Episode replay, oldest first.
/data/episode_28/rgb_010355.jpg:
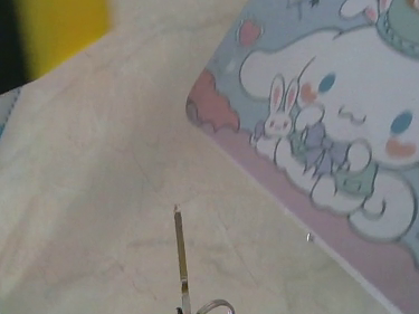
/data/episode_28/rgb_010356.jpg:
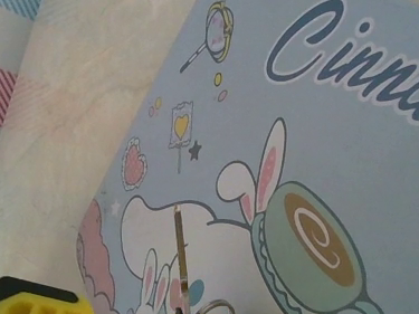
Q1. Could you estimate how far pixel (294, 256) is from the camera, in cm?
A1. 9.7

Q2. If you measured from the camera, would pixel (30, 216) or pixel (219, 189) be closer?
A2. pixel (219, 189)

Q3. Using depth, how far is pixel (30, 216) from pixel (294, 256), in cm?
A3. 40.5

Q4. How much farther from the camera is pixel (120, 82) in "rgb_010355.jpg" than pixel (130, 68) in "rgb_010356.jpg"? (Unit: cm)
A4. 9.2

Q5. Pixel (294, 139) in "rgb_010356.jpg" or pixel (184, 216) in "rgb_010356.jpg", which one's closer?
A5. pixel (294, 139) in "rgb_010356.jpg"

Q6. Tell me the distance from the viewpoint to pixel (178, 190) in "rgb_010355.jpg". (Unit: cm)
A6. 32.4

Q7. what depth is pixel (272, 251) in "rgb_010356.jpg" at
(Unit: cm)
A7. 10.2

